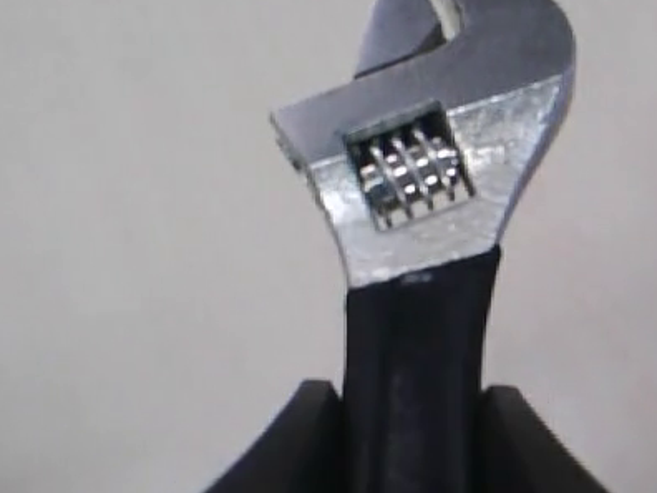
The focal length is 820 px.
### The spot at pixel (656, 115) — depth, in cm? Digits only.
32.6

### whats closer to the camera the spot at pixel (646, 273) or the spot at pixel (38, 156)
spot at pixel (646, 273)

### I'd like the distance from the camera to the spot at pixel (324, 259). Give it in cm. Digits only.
32.2

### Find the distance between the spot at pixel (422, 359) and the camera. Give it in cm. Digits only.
10.8

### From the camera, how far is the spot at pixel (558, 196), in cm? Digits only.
31.7

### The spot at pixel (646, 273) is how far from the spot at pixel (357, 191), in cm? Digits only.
21.5

